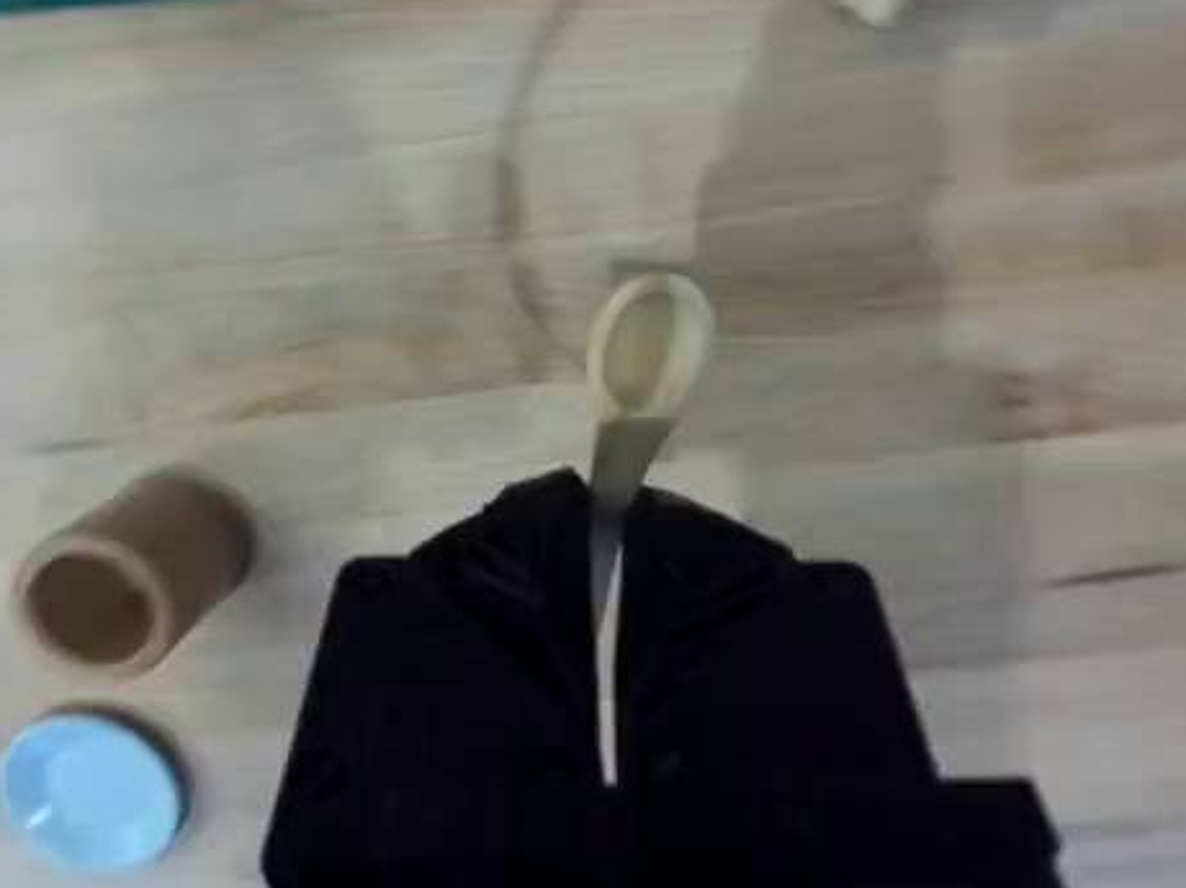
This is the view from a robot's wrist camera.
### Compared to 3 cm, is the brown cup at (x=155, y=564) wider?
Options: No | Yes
Yes

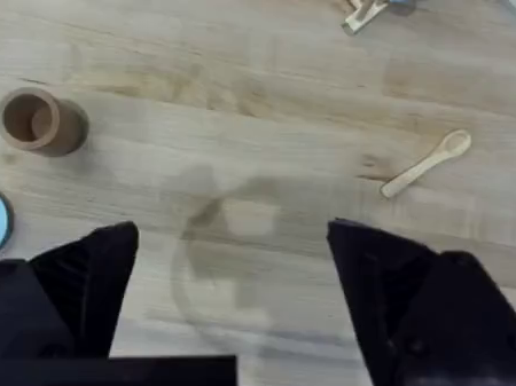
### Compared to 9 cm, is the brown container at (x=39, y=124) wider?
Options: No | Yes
No

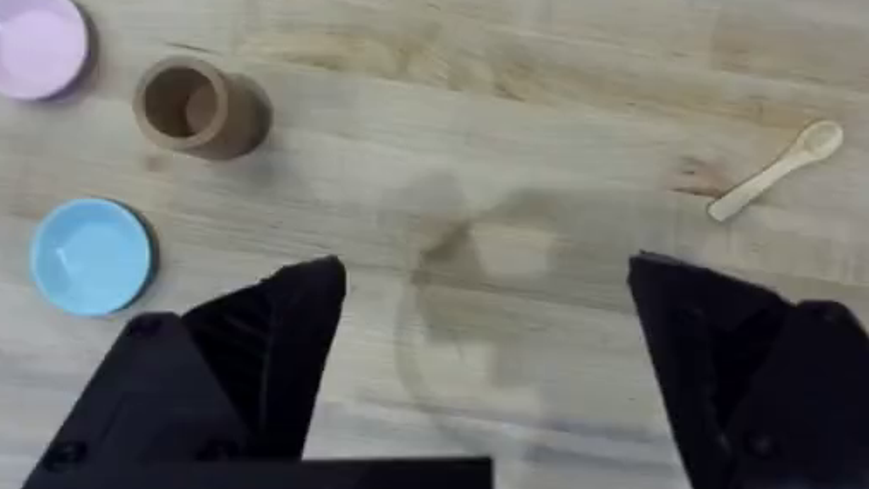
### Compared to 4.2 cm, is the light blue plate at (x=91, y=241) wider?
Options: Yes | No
Yes

